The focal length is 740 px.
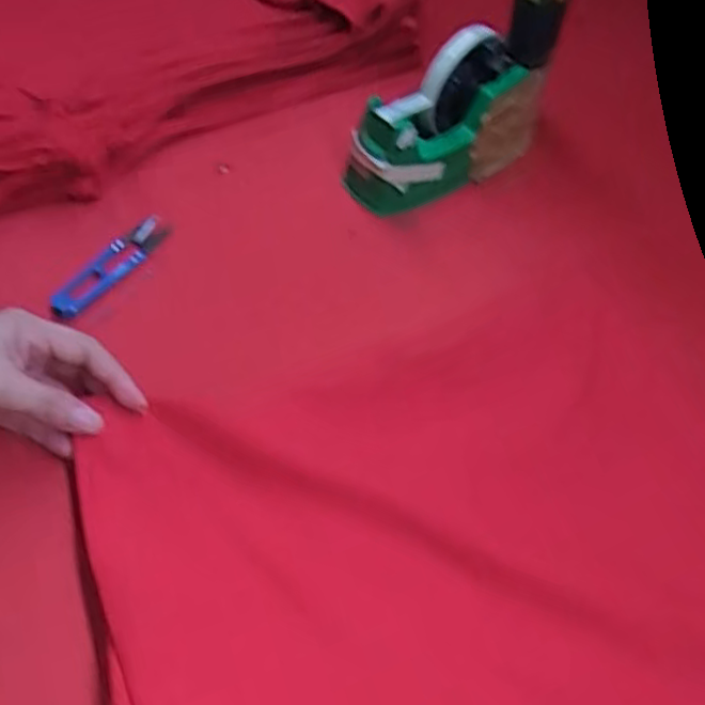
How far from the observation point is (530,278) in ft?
1.659

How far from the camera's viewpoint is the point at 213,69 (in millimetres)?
587

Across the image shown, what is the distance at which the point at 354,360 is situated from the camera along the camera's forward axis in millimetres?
459

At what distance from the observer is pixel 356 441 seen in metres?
0.428

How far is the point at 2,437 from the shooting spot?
40.7 cm

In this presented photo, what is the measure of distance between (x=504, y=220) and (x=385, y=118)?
0.379 feet

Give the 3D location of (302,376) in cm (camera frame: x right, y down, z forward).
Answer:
(-3.0, 1.5, 44.8)

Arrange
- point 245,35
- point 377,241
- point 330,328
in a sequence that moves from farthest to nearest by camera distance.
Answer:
point 245,35 → point 377,241 → point 330,328

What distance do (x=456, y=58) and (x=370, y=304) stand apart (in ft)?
0.605

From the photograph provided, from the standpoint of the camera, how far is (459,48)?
0.509 m

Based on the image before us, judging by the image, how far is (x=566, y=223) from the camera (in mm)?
542

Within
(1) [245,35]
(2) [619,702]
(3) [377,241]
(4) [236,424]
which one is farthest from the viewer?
(1) [245,35]

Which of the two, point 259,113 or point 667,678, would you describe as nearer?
point 667,678

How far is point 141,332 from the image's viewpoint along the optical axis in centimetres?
45.8

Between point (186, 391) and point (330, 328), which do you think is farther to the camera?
point (330, 328)

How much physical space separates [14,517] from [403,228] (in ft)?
1.045

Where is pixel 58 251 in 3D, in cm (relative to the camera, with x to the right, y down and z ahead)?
(-21.6, -7.4, 54.1)

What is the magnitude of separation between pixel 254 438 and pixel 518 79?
32.9 centimetres

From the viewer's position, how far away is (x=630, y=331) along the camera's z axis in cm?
49.5

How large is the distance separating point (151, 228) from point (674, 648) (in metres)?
0.408

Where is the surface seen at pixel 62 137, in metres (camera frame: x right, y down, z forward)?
(-0.197, -0.146, 0.501)

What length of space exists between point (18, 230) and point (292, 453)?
265 millimetres

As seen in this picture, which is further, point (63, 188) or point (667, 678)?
point (63, 188)
